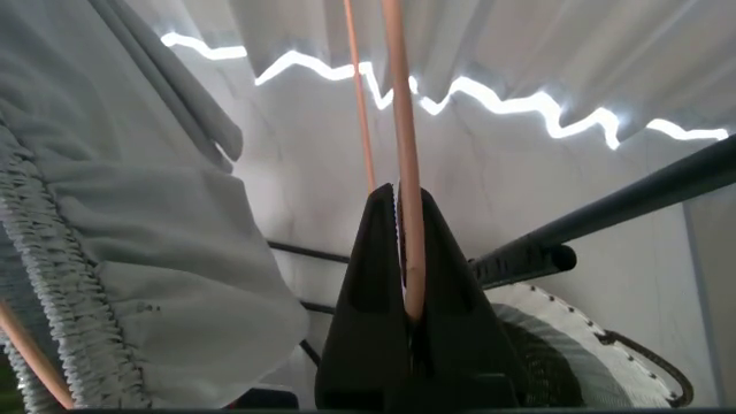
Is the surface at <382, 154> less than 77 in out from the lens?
Yes.
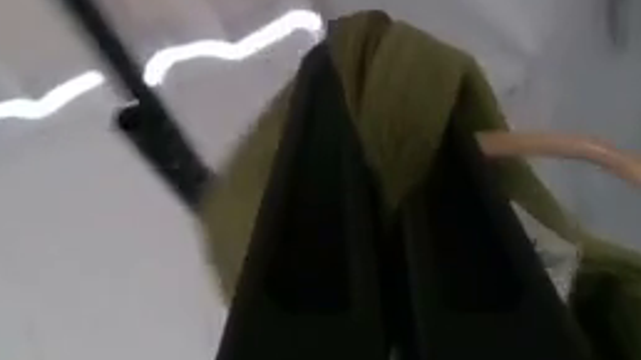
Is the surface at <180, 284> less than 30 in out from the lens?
No.
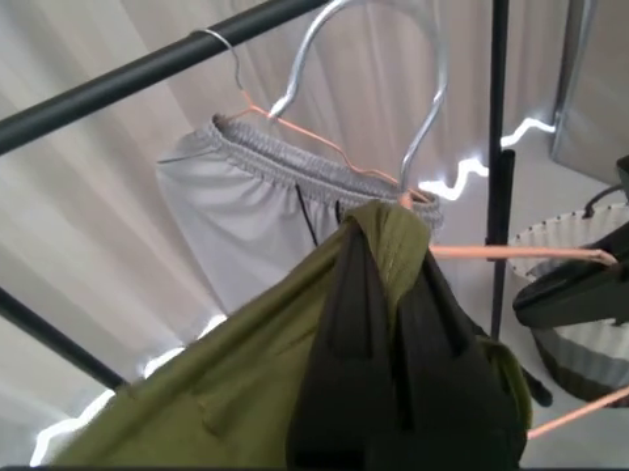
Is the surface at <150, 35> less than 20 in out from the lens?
No.
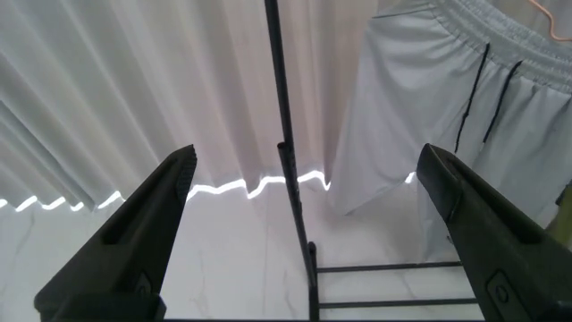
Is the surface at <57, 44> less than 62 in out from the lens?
Yes.
